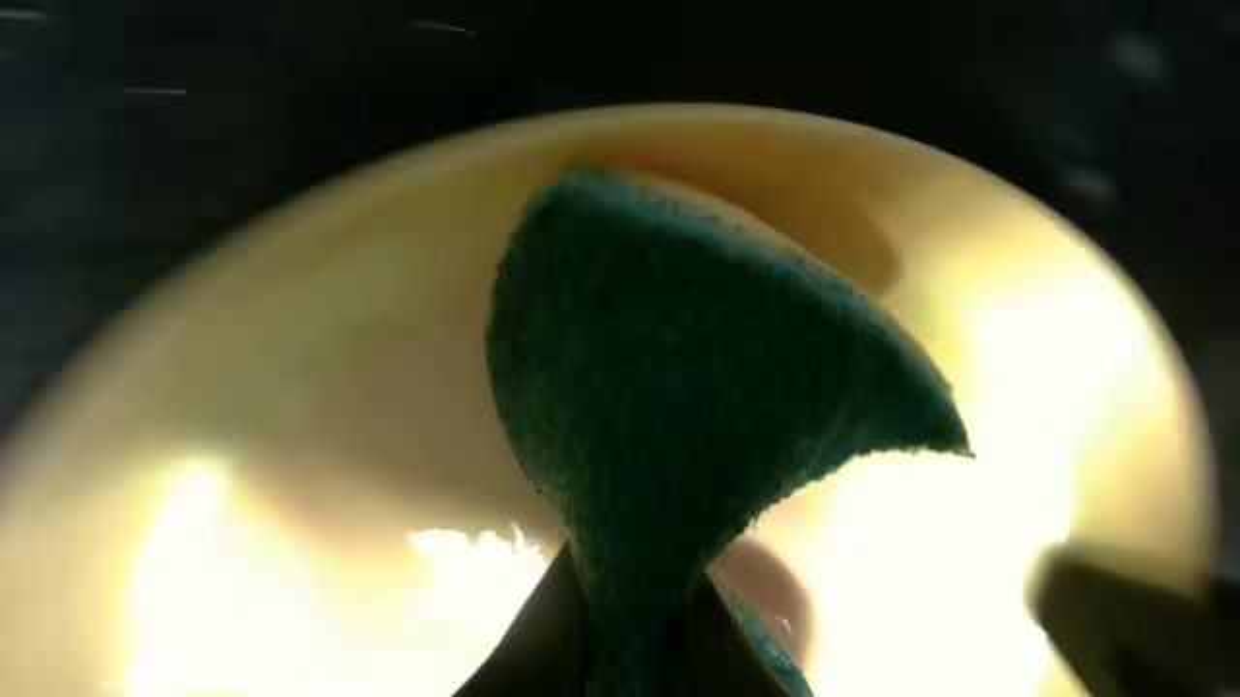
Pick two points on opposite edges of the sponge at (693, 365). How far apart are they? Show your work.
Real span ≈ 5.3 cm
Endpoints: (529, 477), (832, 272)
Span in pixels = √((832 − 529)² + (477 − 272)²) = 366 px
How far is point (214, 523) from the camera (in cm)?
9.4
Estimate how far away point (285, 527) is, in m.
0.096
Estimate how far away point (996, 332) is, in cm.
10.4
